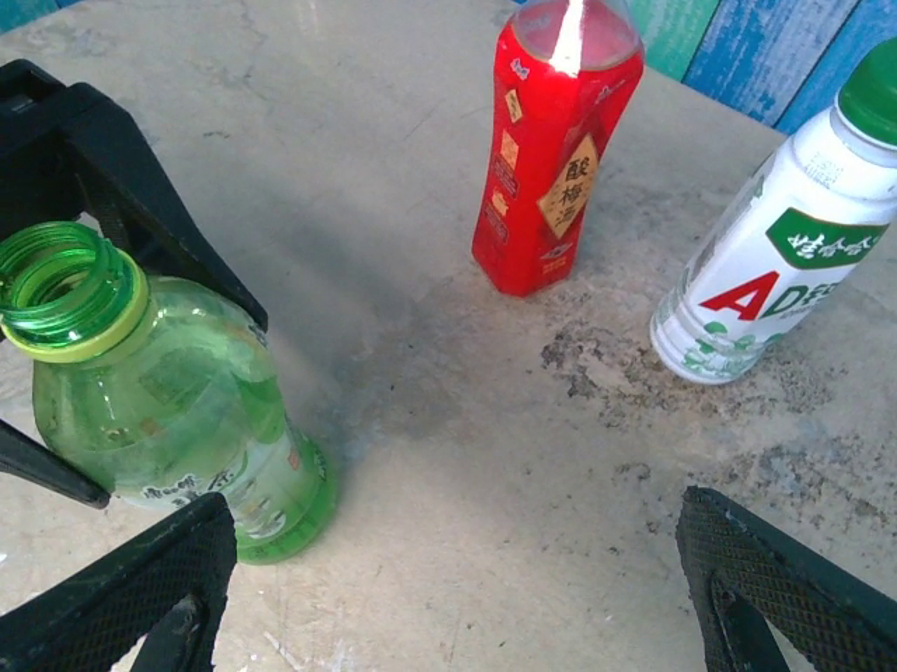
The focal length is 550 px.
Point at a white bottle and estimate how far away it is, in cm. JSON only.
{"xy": [771, 252], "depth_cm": 25.0}
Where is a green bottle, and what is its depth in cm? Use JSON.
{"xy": [168, 392], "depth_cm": 14.2}
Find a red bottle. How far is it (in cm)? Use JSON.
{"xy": [561, 154], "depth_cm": 27.1}
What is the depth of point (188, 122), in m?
0.459
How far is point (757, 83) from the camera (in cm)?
48.5
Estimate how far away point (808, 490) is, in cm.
31.9
